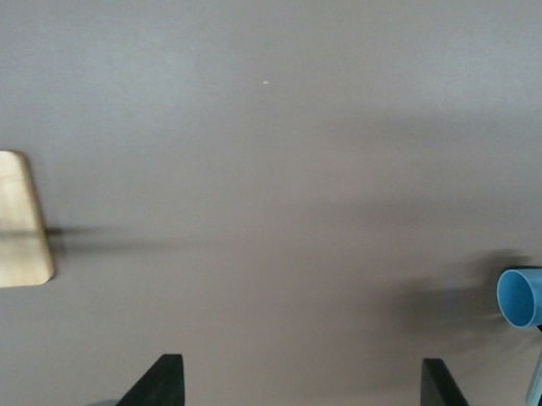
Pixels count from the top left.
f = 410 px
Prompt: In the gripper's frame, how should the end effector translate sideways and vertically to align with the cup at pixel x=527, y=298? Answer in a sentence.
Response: It's 259 mm to the right and 55 mm down in the gripper's frame.

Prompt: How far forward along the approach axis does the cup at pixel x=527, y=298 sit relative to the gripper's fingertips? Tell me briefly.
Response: 334 mm or so.

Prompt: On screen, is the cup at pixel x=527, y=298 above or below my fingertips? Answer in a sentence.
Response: The cup at pixel x=527, y=298 appears above the fingertips in the photo.

